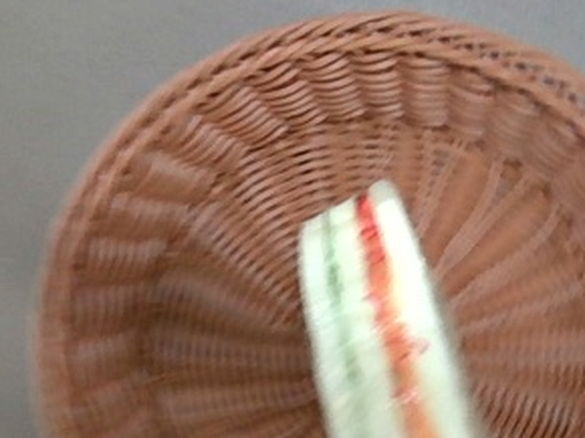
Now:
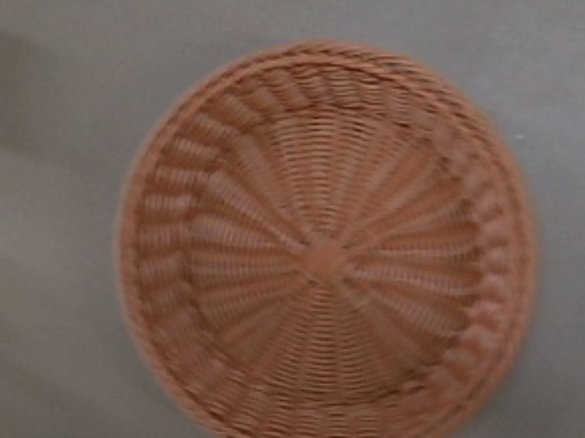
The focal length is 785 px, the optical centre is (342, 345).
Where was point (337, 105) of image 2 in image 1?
[410, 121]
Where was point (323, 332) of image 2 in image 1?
out of view
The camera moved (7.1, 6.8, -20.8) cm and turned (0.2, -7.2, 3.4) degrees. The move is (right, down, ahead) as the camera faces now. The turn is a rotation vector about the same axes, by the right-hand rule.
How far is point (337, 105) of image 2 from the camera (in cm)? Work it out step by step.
In image 1: (410, 121)
Lens distortion: small
Without the rotation = (410, 121) rotated by (-0.2, 7.2, -3.4) degrees = (497, 113)
Parallax in x = 497 - 337 = 160 px
Pixels from centre = 497 - 342 = 155 px
Depth = (focal length · move right - pixels from centre · move ahead) / parallax = (785 · 7.1 - 155 · (-20.8)) / 160 = (5573.5 - (-3224)) / 160 = 8797.5 / 160 = 55.0 cm
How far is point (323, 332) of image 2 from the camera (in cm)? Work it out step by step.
In image 1: out of view, so can't triangulate
Depth by eye ≈ 58.7 cm
